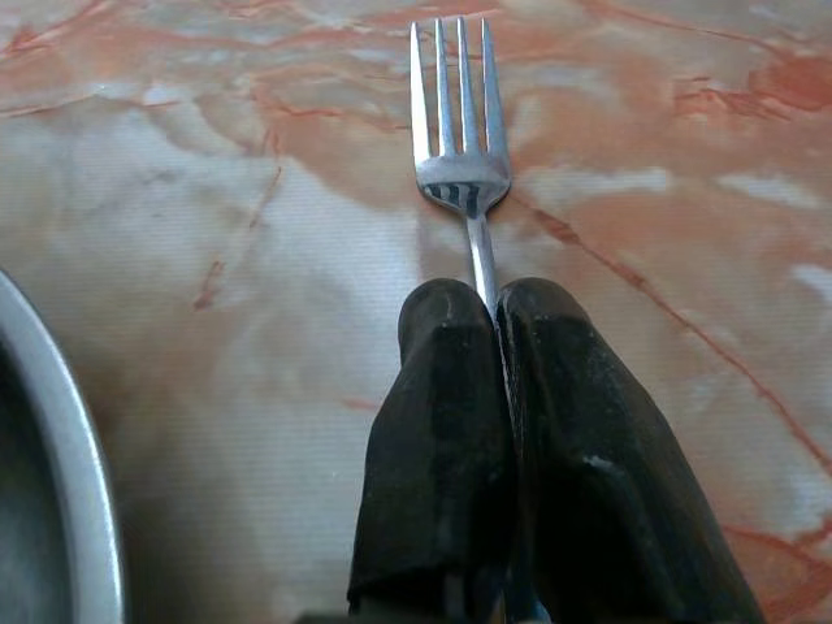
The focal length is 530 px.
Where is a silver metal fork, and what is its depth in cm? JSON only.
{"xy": [466, 181], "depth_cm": 13.0}
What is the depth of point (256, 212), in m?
0.127
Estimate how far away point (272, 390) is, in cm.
10.3
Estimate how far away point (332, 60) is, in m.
0.157
